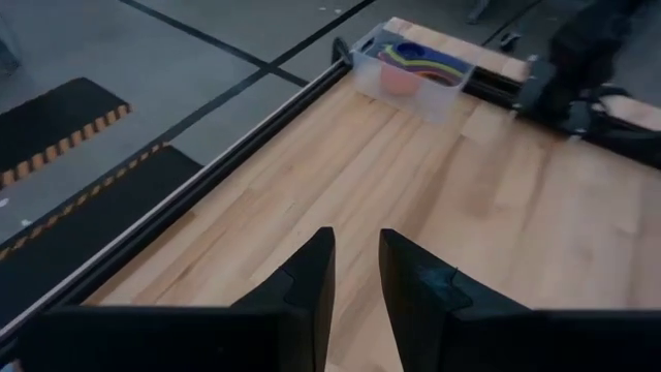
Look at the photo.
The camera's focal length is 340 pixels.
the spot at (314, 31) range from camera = 2.51 m.
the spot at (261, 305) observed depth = 0.06 m.
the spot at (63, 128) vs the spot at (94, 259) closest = The spot at (94, 259).
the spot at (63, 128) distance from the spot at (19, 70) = 0.77 m.
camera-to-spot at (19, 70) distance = 2.01 m.
